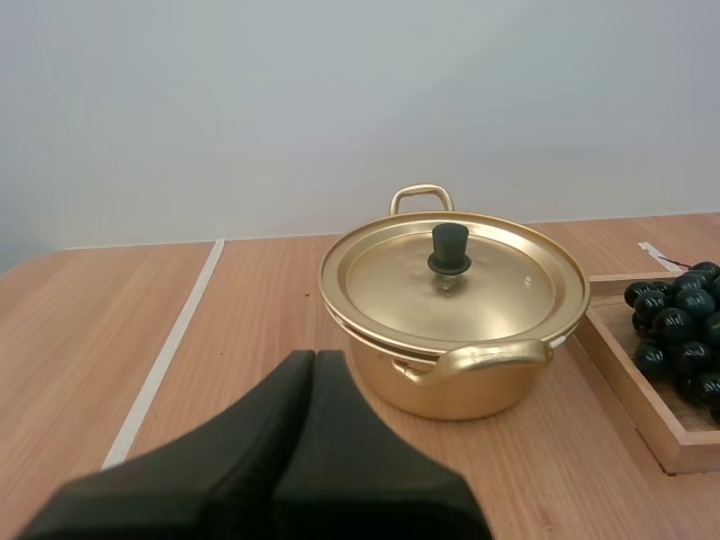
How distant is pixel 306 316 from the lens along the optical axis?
37.3cm

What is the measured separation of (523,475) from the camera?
0.240 m

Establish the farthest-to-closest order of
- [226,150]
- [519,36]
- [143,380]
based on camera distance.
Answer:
[226,150] > [519,36] > [143,380]

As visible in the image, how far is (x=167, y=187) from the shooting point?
0.463m

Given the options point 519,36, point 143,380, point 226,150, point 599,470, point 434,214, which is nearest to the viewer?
point 599,470

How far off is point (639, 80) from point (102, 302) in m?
0.554

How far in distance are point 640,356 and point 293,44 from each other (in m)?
0.374

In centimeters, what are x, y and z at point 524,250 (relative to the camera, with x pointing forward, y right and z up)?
(31.4, 11.2, 1.3)

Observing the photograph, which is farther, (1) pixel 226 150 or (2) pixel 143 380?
(1) pixel 226 150

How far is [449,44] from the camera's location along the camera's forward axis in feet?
1.312

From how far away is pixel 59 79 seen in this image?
0.402m

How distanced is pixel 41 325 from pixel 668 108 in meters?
0.626

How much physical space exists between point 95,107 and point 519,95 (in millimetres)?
411

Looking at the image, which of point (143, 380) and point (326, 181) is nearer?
point (143, 380)

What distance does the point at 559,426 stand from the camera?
0.874 ft

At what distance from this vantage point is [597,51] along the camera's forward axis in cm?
40.7

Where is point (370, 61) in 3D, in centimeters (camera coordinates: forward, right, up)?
(40.5, 0.2, 19.3)

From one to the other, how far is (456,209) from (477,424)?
0.276 meters

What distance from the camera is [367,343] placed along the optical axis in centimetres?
24.2

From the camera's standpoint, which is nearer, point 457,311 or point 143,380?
point 457,311

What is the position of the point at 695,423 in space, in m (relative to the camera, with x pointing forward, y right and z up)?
(0.253, 0.191, -0.090)

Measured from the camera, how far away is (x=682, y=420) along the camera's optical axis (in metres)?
0.256

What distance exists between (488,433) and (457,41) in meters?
0.337
